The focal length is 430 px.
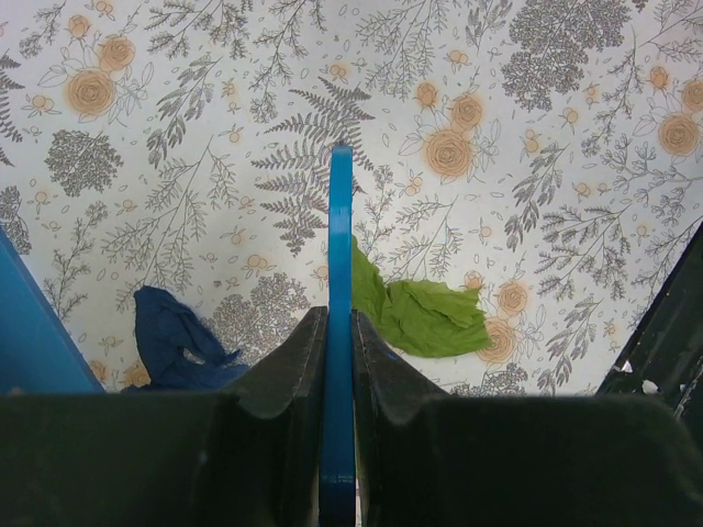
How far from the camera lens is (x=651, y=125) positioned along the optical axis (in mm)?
396

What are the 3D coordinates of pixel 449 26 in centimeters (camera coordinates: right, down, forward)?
(9.6, -21.7, 38.5)

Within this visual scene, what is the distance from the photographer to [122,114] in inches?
14.44

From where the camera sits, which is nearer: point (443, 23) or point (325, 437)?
point (325, 437)

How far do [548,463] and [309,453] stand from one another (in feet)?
0.198

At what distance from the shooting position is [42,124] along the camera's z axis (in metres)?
0.363

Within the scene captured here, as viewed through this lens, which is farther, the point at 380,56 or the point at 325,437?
the point at 380,56

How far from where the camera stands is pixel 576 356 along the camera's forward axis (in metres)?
0.390

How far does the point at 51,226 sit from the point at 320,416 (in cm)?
35.8

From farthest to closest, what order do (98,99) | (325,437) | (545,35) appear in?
(545,35)
(98,99)
(325,437)

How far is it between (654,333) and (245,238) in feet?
1.260

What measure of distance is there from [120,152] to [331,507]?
0.361 meters

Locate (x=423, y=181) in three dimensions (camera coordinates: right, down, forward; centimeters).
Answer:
(7.1, -7.6, 38.2)

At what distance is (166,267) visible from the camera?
368mm

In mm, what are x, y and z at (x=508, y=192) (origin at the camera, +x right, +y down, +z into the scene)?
(149, -67, 387)

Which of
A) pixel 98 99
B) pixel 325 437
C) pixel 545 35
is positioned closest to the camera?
pixel 325 437

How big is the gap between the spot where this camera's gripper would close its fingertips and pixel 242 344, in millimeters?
243

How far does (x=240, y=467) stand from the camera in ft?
0.141

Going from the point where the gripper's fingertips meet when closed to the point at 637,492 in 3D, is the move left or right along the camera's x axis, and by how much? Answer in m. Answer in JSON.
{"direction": "right", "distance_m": 0.022}

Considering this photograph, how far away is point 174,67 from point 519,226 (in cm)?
33.5

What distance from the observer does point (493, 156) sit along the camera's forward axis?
0.387 m

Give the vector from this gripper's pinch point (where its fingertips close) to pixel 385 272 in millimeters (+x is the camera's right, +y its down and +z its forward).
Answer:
(38, -13, 230)

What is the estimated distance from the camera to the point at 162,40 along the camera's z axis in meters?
0.369

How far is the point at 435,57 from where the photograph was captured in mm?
384

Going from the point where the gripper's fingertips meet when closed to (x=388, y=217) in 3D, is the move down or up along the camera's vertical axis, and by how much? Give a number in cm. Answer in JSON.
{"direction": "up", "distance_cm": 6.2}

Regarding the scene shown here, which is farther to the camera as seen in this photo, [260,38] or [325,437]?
[260,38]

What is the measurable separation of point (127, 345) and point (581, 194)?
0.424m
